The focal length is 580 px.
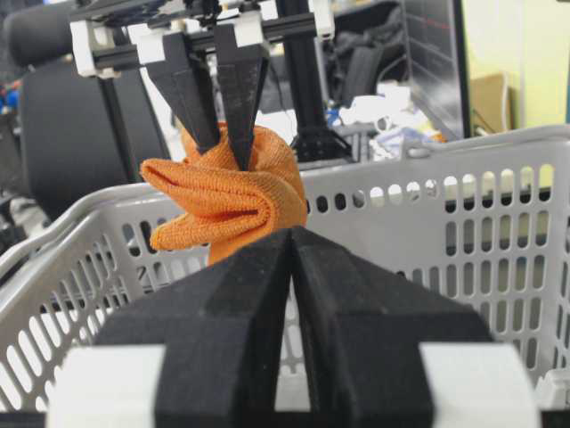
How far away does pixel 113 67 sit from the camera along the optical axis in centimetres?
30.7

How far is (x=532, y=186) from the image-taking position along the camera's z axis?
15.10 inches

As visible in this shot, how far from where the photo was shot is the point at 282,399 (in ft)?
1.43

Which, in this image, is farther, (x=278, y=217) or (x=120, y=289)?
(x=120, y=289)

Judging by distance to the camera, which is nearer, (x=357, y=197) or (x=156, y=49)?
(x=156, y=49)

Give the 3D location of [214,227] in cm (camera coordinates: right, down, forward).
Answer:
(-2.9, 0.2, 25.4)

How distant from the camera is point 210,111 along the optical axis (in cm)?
30.2

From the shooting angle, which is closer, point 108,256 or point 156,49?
point 156,49

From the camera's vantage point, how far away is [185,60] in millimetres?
291

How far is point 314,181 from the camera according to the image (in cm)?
39.2

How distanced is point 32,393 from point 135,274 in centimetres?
14.7

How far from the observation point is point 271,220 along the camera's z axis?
0.24 meters

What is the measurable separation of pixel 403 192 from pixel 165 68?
7.11 inches

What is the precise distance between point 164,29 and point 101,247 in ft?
0.58

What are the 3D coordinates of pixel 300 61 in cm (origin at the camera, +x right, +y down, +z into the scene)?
(2.7, -22.5, 80.7)

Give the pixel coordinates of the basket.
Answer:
[427, 178]

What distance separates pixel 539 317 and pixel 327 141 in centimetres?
47.3

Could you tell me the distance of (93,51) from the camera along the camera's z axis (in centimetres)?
30.1

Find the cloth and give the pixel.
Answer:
[226, 200]
